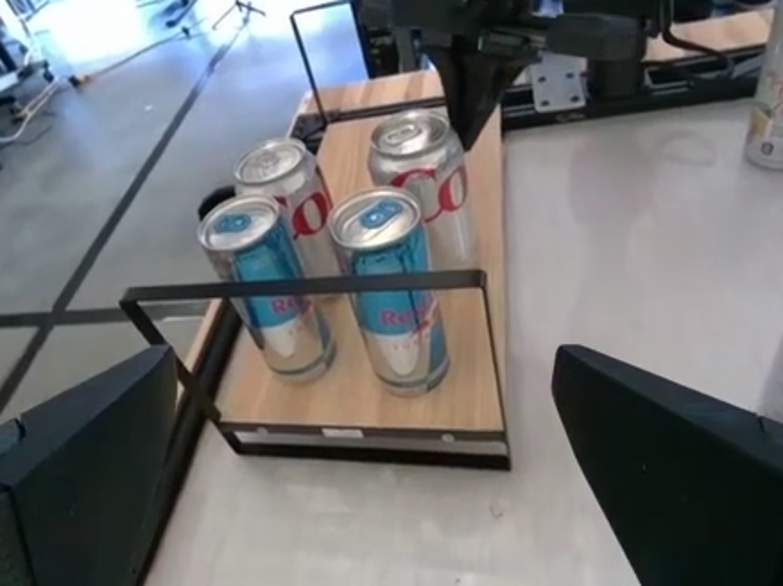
Question: Nudge the silver-and-blue canned beverage near column 244, row 232 a little leftward in the picture: are the silver Diet Coke can near column 416, row 147 and the silver-and-blue canned beverage near column 244, row 232 then further apart or closer together?
Answer: further apart

Question: In image terms, which way, left or right, should the gripper shift to go from the silver-and-blue canned beverage near column 244, row 232 over to the silver Diet Coke can near column 416, row 147?
Answer: right

